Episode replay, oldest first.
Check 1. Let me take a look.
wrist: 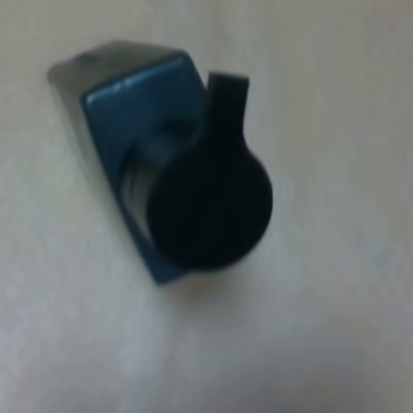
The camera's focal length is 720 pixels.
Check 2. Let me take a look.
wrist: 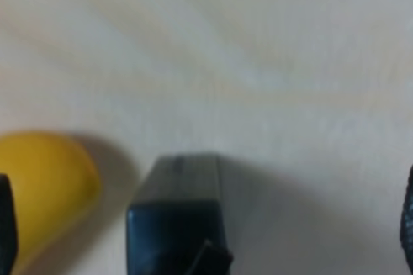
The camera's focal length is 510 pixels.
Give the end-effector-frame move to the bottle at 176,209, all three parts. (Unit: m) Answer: left: 0.008 / down: 0.025 / forward: 0.033
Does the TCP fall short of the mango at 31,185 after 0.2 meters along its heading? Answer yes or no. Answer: no
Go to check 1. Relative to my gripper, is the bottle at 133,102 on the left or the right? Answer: left
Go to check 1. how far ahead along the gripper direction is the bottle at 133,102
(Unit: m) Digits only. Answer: 0.086
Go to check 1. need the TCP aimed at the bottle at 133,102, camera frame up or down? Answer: up
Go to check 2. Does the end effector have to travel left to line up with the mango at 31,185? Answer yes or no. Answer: yes
